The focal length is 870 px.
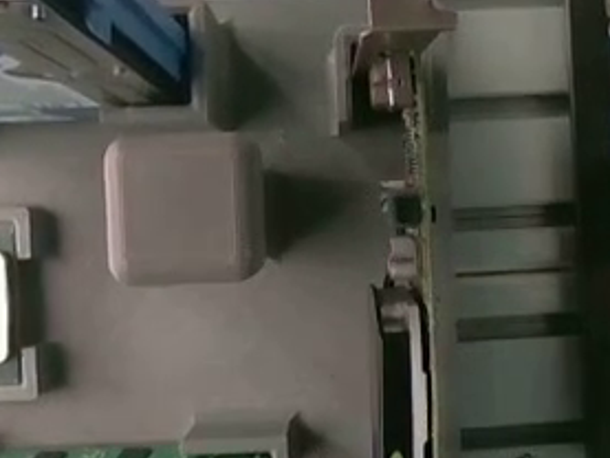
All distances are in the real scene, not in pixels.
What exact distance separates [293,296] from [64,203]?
0.086 metres

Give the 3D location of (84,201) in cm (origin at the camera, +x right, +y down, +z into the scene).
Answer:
(-7.6, -0.9, 31.1)

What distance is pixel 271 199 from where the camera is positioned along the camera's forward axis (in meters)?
0.309

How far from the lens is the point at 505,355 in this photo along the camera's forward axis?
1.013ft

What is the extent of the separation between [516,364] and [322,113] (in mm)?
114

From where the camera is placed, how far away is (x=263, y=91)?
1.014ft

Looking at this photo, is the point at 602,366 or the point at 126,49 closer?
the point at 126,49

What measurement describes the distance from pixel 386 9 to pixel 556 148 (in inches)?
5.65

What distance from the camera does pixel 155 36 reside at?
0.784ft

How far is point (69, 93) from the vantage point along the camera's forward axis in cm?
25.4

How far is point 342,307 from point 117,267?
147 millimetres

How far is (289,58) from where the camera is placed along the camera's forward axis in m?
0.309

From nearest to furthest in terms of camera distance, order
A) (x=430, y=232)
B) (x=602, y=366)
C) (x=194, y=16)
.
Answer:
(x=430, y=232) < (x=194, y=16) < (x=602, y=366)

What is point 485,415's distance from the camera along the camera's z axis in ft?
1.014

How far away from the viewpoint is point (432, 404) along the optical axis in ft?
0.756

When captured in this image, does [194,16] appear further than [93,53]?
Yes

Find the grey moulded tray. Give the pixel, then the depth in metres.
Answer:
[95, 386], 0.312 metres

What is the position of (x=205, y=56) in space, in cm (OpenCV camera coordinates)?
(-3.0, -5.3, 27.2)
